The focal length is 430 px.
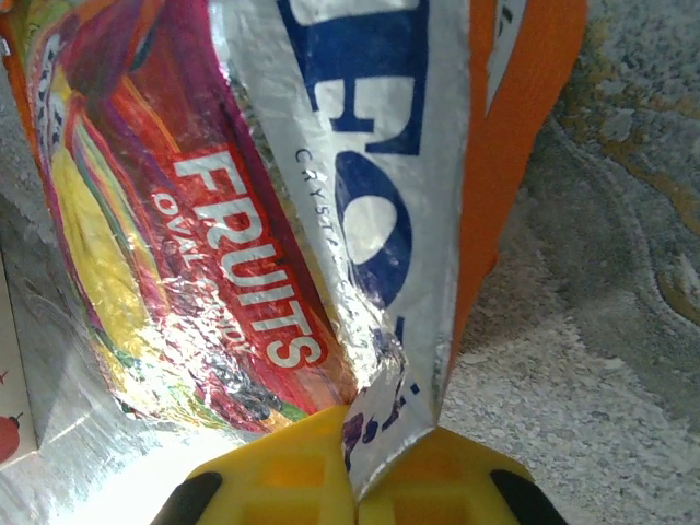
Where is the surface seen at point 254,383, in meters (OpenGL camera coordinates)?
(-0.021, -0.026, -0.092)

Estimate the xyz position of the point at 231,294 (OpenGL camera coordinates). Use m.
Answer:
(-0.023, -0.006, -0.081)

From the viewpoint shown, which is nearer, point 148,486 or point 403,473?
point 403,473

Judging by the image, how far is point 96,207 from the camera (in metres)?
0.081

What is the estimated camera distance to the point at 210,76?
61 mm

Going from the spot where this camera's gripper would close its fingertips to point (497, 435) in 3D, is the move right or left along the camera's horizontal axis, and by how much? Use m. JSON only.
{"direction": "right", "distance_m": 0.036}

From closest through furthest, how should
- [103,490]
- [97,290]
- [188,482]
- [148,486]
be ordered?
[188,482], [97,290], [148,486], [103,490]

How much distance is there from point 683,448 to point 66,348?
23.6 centimetres

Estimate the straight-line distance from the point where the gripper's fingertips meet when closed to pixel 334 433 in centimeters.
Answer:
1.9

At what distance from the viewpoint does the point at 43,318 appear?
20.6 cm

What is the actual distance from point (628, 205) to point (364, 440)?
6.5cm

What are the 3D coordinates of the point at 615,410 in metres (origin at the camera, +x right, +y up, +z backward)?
(0.057, -0.032, -0.092)

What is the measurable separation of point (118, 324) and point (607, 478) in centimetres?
11.6

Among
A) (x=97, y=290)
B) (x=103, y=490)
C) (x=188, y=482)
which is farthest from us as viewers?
(x=103, y=490)

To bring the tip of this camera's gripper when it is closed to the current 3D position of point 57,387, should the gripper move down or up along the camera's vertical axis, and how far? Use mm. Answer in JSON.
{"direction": "down", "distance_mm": 29}

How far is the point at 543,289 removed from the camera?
9.2 centimetres

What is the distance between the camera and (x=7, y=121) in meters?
0.173

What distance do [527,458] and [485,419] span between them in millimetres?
13

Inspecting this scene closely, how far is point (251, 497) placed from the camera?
0.058 metres

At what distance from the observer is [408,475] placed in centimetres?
6.3

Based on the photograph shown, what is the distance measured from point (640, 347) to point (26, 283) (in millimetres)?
247

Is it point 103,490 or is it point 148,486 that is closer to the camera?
point 148,486

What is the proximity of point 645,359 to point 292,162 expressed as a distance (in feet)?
0.263

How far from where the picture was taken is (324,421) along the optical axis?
8.1cm

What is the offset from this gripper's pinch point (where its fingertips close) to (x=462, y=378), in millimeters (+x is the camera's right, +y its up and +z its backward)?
(27, 6, -14)

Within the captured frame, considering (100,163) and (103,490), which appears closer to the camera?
(100,163)

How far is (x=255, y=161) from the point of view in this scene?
0.066 m
